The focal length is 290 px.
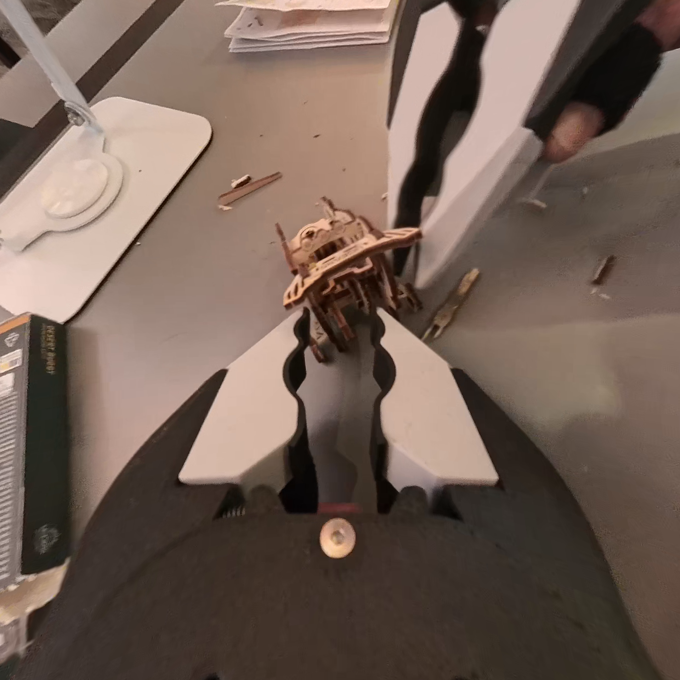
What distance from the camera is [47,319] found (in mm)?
201

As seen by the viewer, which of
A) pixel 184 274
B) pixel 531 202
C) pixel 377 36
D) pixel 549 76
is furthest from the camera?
pixel 377 36

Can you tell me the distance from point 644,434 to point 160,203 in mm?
346

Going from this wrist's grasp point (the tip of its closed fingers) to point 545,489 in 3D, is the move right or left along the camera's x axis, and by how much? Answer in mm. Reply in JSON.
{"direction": "right", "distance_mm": 43}

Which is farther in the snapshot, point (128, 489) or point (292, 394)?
point (292, 394)

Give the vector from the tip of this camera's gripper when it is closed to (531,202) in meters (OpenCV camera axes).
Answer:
(0.122, -0.072, 0.030)

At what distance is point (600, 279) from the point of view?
6.22 inches

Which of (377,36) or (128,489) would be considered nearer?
(128,489)

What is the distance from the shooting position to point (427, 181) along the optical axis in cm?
12.9

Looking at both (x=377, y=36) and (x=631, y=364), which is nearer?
(x=631, y=364)

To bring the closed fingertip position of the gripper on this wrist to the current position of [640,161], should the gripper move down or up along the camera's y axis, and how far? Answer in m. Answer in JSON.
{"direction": "up", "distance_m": 0.095}

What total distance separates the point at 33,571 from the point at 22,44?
3.48 metres

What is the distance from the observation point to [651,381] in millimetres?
140

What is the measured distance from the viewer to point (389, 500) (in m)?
0.14

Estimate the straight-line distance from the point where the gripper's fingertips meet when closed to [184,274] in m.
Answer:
0.13

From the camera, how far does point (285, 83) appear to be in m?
0.26

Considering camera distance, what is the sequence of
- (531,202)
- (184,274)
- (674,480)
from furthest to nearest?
(184,274) > (531,202) > (674,480)

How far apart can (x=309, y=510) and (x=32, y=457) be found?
0.520ft

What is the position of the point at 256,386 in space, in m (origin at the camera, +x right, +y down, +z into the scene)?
(-0.025, 0.014, 0.086)

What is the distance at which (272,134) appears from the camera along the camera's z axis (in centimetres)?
24.4

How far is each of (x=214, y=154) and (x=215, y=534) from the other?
0.29 m

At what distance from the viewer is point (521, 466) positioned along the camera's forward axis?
0.06 meters

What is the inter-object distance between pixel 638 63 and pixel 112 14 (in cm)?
57.5

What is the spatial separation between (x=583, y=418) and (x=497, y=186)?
0.12 metres

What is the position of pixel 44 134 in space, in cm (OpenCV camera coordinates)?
(-31.5, -22.0, 30.4)

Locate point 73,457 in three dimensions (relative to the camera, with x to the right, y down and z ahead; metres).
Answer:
(-0.168, 0.074, 0.179)

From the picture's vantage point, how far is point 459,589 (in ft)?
0.14
